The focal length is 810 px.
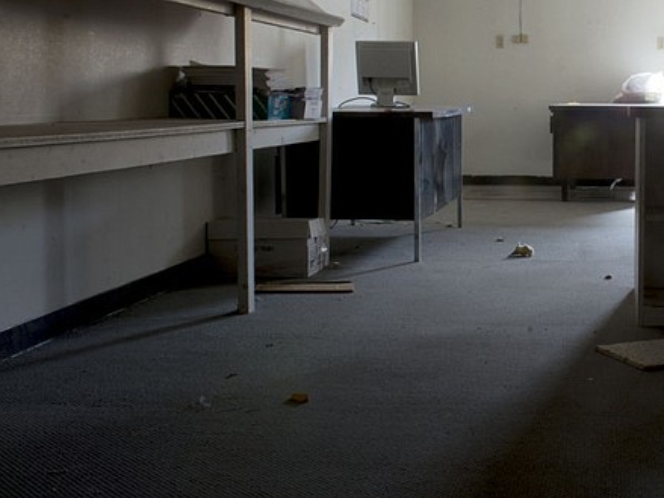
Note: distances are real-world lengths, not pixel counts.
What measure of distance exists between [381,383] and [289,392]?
0.24m

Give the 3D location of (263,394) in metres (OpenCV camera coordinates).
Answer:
(-0.16, 0.38, 2.34)

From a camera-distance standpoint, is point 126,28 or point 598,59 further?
point 598,59

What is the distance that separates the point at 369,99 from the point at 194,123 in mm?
3054

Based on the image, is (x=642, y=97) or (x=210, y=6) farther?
(x=642, y=97)

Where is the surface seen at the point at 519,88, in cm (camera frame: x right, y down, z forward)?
(172, -148, 729)

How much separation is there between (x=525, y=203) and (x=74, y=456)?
198 inches

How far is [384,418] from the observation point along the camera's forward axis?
209 cm

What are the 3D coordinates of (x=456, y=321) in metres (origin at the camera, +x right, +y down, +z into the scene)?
(0.46, 0.26, 2.97)

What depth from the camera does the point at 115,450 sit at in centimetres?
206

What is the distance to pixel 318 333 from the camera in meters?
2.91

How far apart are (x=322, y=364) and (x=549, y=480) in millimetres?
1025

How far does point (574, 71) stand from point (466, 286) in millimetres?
4325

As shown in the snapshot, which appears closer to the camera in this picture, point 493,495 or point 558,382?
point 493,495

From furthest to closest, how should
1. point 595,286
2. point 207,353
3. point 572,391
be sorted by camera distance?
point 595,286, point 207,353, point 572,391

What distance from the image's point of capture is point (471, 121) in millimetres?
7509

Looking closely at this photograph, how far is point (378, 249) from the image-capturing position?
456 cm

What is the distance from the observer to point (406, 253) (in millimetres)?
4372

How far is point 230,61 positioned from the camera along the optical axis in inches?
159

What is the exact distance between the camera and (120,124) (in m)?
2.87

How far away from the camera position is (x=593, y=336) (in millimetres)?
2654

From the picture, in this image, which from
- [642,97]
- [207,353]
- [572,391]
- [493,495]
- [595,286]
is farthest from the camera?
[642,97]
